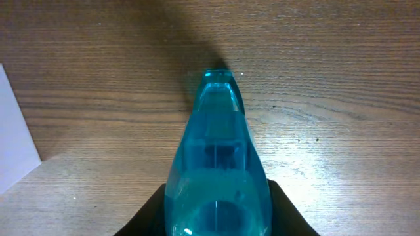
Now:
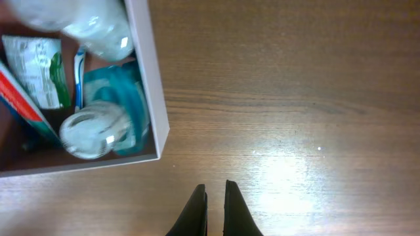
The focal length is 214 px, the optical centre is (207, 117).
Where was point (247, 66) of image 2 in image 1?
[150, 48]
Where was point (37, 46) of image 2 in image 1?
out of view
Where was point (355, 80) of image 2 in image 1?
[346, 64]
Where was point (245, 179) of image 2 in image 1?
hidden
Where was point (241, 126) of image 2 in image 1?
[160, 144]
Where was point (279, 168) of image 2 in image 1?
hidden
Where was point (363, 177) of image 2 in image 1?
[363, 212]
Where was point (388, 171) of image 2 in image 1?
[406, 204]
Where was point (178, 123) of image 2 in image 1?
[63, 141]
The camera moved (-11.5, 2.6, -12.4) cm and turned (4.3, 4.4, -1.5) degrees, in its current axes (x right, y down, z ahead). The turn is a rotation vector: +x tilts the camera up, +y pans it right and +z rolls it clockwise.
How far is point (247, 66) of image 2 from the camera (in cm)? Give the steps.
Match in image 1: (150, 48)
Lens distortion: small
Without the rotation = (150, 48) rotated by (-4.3, -4.4, 1.5) degrees = (135, 62)
Disparity in x = 135 - 247 = -112 px
Pixels from centre = 135 - 207 = -72 px
Depth = (focal length * move right - pixels from centre * move ahead) / disparity = (214 * (-11.5) - (-72) * (-12.4)) / (-112) = (-2461 - 892.8) / (-112) = -3353.8 / (-112) = 29.9 cm
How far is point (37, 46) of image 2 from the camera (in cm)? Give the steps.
Match in image 1: out of view, so can't triangulate
Depth by eye ≈ 24.5 cm
